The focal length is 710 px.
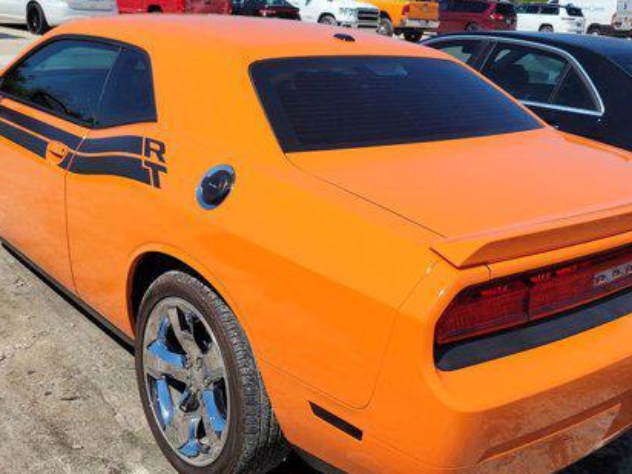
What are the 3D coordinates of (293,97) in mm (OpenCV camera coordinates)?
(-80, -507, 2560)

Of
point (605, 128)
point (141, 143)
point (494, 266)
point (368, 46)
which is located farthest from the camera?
point (605, 128)

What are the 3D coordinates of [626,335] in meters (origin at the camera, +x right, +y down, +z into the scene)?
(0.89, 0.28, 2.04)

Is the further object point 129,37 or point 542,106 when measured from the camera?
point 542,106

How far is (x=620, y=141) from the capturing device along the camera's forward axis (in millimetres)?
4300

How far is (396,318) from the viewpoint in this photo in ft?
5.61

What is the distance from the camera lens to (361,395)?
5.98 ft

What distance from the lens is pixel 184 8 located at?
18.9 metres

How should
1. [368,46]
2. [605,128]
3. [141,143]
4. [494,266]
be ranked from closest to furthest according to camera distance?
[494,266], [141,143], [368,46], [605,128]

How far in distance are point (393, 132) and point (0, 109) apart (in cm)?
210

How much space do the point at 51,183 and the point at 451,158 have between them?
1.71 meters

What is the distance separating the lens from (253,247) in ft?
6.81

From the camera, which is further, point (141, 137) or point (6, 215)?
point (6, 215)

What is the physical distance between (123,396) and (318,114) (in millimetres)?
1457

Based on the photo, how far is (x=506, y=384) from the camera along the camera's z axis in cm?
178

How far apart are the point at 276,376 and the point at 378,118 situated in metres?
1.10

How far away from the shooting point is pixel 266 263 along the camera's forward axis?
6.67 ft

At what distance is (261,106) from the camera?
7.97 ft

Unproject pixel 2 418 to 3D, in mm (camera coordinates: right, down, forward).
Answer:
(-1224, 704, 2836)

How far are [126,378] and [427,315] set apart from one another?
1896mm

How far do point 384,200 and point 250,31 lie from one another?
137 cm

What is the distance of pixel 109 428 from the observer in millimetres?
2810

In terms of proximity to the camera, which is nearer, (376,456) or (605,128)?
(376,456)
